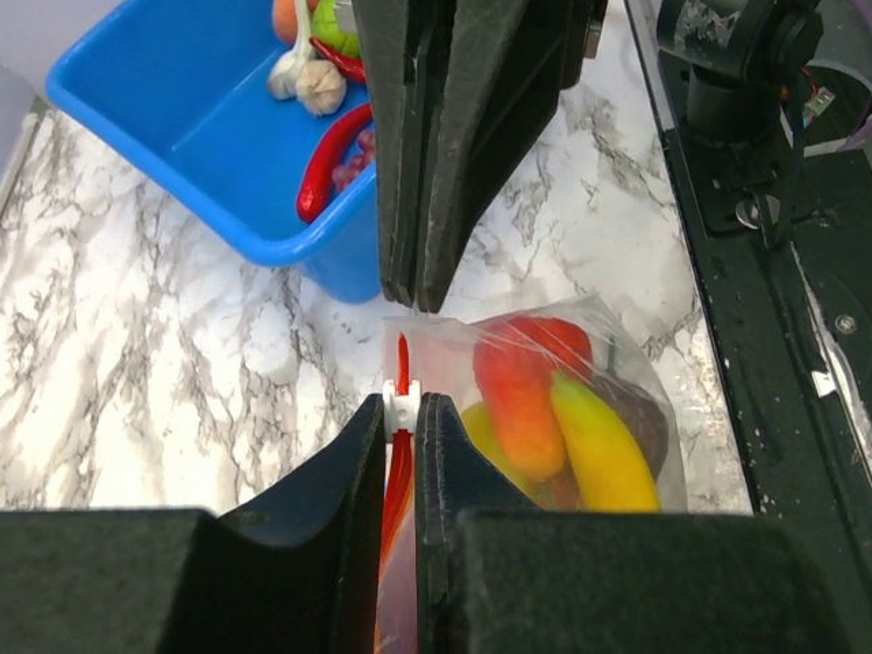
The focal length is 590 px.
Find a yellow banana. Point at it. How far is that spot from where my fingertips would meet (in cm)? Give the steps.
Where the fingertips would meet: at (405, 408), depth ≈ 14.9 cm
Yellow banana: at (594, 443), depth ≈ 26.2 cm
Forward = object depth - fingertip depth = 26.2 - 14.9 = 11.3 cm
Right of the fingertips ≈ 7.8 cm
Down from the fingertips ≈ 3.0 cm
Straight-line distance = √(forward² + right² + down²) = √(11.3² + 7.8² + 3.0²) = 14.1 cm
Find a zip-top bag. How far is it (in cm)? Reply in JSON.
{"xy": [628, 357], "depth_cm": 39.0}
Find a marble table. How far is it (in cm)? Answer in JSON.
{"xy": [124, 341], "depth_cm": 53.2}
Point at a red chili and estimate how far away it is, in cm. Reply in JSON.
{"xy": [329, 164], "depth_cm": 52.6}
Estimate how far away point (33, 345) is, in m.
0.562
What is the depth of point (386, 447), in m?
0.132
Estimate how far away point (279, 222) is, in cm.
54.1
